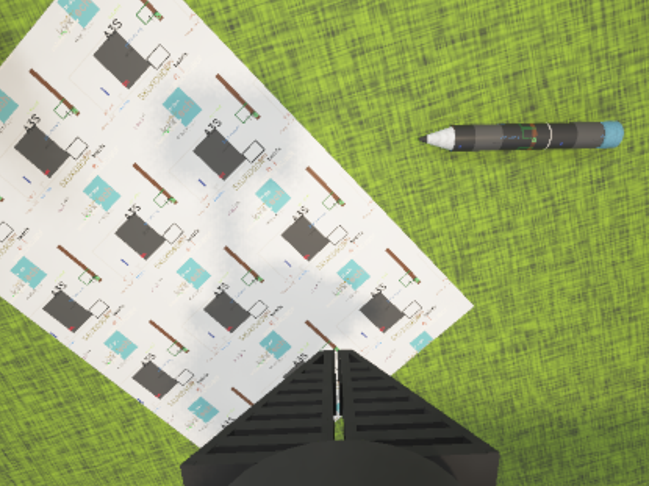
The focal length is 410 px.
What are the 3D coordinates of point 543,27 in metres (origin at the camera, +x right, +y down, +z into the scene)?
(0.122, -0.121, 0.222)

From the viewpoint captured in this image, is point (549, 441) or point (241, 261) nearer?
point (241, 261)

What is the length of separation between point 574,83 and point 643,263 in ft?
0.420

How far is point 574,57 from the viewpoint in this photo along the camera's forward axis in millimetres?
227

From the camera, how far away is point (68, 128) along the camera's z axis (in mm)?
234

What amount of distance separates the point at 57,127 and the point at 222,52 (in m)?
0.104

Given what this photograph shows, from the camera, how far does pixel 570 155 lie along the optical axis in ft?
0.799

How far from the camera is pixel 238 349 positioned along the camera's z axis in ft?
0.913

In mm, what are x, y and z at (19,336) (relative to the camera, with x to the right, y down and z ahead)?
(-197, 60, 273)

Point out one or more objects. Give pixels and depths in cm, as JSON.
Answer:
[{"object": "marker", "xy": [527, 136], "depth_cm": 22.5}]

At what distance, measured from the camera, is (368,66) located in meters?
0.227

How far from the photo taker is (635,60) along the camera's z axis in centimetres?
22.8

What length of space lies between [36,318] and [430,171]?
26.6 centimetres

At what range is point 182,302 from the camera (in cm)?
26.7

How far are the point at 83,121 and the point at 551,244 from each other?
292mm

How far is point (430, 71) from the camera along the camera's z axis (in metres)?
0.228
